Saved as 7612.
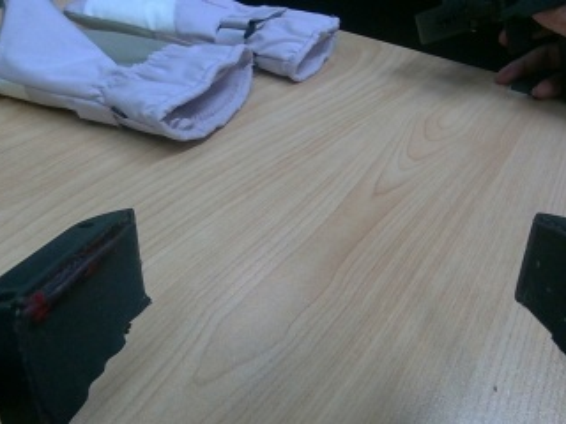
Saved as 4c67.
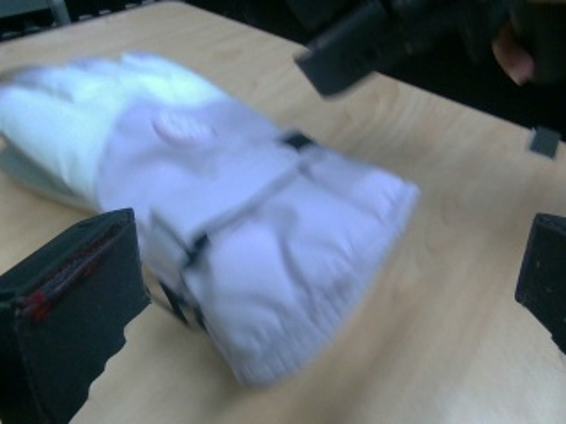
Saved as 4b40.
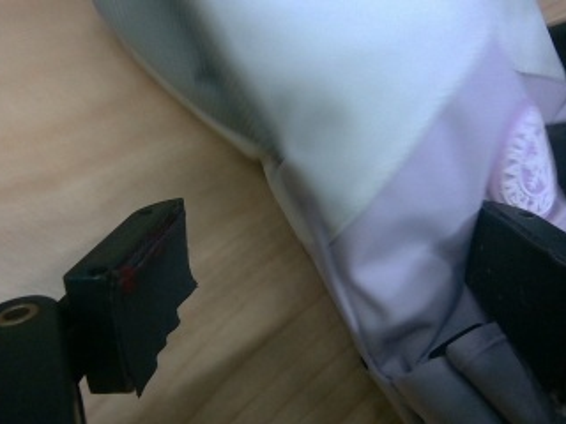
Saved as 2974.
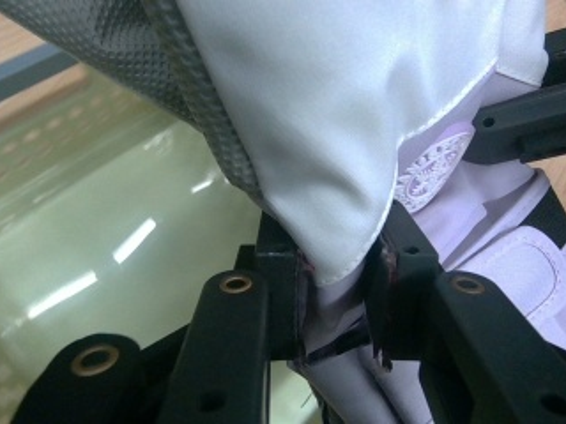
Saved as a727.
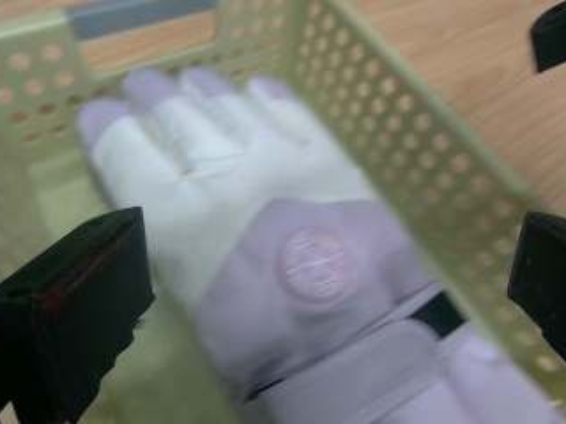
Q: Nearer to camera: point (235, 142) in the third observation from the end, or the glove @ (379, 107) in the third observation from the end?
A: The glove @ (379, 107) in the third observation from the end sits closer.
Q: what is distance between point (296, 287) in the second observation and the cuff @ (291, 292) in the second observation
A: Just about 0.3 cm.
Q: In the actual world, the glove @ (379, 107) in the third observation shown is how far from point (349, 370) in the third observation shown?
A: 7.9 cm or so.
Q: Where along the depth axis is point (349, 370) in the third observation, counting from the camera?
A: The camera is 11.4 cm from point (349, 370) in the third observation.
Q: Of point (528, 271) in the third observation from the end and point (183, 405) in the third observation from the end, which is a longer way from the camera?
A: Probably point (183, 405) in the third observation from the end.
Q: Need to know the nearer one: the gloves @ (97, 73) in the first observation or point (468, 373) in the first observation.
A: Point (468, 373) in the first observation, by the look of it.
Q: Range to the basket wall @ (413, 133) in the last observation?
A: It's roughly 21.4 cm from the lens.
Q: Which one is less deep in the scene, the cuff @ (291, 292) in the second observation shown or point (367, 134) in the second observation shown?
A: The closer one is the cuff @ (291, 292) in the second observation shown.
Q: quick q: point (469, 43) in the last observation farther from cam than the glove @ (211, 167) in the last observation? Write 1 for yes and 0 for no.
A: 1
